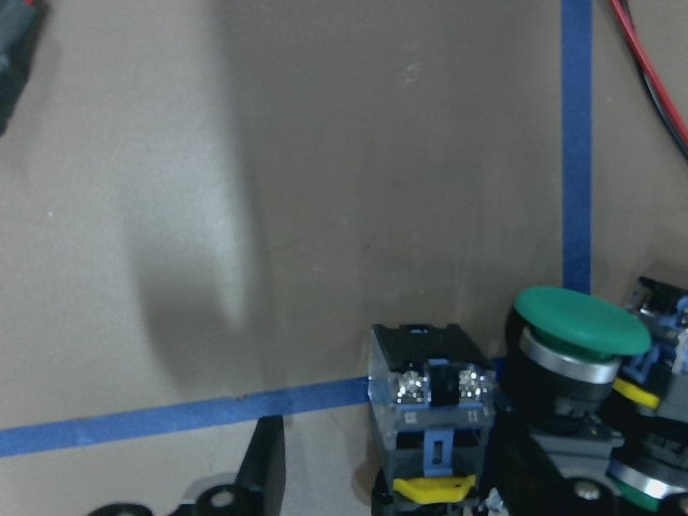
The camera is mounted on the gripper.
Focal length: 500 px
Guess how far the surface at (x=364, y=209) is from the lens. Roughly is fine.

Around 16 cm

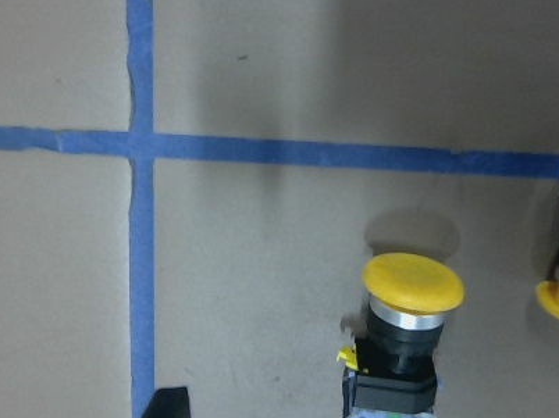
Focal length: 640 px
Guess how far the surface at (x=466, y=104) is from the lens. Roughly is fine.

Around 24 cm

